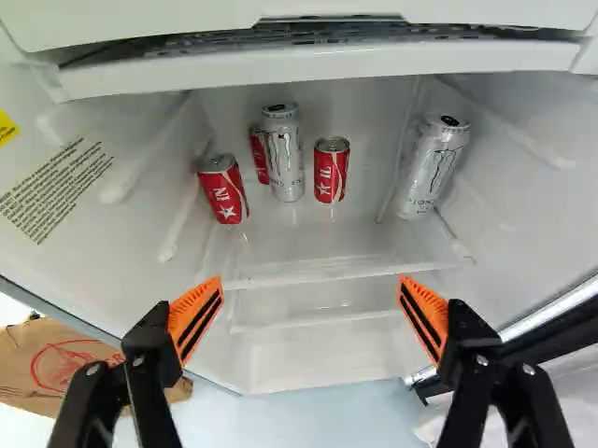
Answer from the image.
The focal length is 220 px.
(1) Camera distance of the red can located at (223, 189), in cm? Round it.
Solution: 32cm.
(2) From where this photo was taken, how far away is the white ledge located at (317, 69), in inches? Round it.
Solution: The camera is 5in from the white ledge located at (317, 69).
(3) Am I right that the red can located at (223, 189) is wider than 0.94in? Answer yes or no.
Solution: yes
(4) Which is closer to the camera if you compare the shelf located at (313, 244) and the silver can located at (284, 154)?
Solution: The silver can, it seems.
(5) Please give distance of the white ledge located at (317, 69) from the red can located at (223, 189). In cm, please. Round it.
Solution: That's roughly 23cm.
